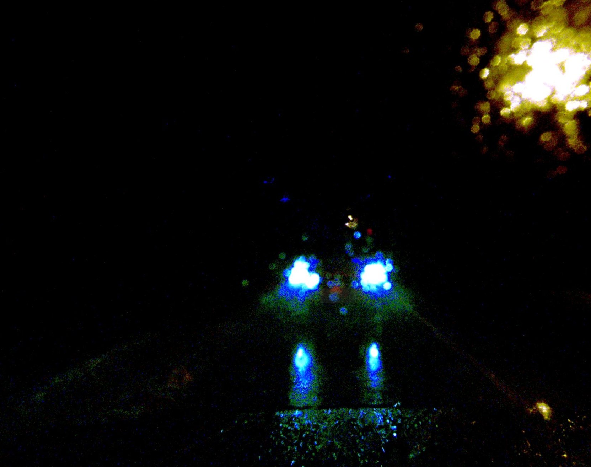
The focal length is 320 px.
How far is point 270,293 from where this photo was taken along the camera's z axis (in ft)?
34.5

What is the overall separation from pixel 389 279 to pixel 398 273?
2.51m

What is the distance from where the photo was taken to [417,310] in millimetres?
7174

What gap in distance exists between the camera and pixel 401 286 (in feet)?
35.4

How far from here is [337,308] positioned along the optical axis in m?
5.94

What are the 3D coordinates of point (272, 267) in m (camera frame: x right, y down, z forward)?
(-1.28, 1.96, 18.58)

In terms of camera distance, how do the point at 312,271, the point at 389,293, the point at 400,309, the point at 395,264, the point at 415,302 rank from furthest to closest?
the point at 395,264 → the point at 389,293 → the point at 415,302 → the point at 400,309 → the point at 312,271

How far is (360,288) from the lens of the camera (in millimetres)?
6036

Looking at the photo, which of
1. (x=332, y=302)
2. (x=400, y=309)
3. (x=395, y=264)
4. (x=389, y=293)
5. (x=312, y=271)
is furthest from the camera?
(x=395, y=264)

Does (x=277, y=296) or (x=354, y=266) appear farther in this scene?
(x=277, y=296)

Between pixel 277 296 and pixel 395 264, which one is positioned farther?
pixel 395 264

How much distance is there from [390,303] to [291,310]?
2.91m

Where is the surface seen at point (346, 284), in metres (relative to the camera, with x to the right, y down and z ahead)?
(0.95, 0.96, 5.99)

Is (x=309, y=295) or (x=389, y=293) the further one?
(x=389, y=293)

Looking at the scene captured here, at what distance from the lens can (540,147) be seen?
1049 cm

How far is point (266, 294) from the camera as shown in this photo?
404 inches

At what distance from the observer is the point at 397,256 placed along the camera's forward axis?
26696 mm

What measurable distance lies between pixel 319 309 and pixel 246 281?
7.41 metres

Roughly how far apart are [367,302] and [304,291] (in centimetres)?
121

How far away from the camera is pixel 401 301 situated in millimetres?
8206

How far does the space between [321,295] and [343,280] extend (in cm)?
50

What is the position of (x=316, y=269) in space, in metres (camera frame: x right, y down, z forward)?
(0.43, 0.75, 6.72)

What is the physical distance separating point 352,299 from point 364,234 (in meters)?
71.7
